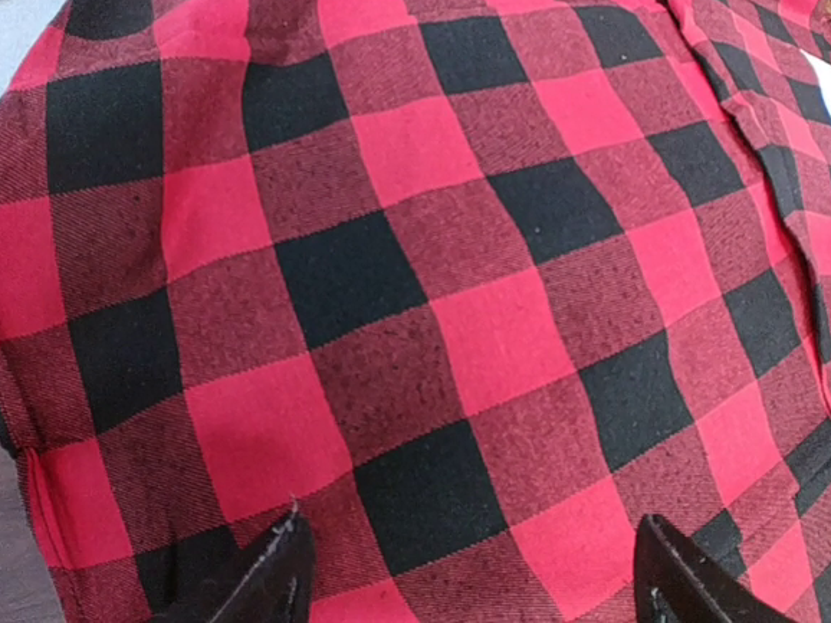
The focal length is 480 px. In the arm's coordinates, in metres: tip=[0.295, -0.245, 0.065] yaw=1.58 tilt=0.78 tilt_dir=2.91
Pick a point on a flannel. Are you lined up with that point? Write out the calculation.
Flannel: at (482, 248)
Where the gripper would land if lowered vertically: (436, 514)
Error right in the image ~ 0.013 m
Error up in the image ~ 0.088 m
Image right, in the arm's axes = (cos(yaw), sin(yaw)) = (cos(1.58), sin(1.58)) = (-0.009, 1.000)
Image up, in the arm's axes = (-sin(yaw), cos(yaw)) = (-1.000, -0.009)
Move = error right * image right + error up * image up = 0.013 * (-0.009, 1.000) + 0.088 * (-1.000, -0.009) = (-0.088, 0.012) m
Target = tip + move = (0.295, -0.245) + (-0.088, 0.012) = (0.207, -0.233) m
Distance to move = sqrt((-0.088)**2 + 0.012**2) = 0.089 m
Lined up (within 0.02 m)? 0.089 >= 0.02, so no
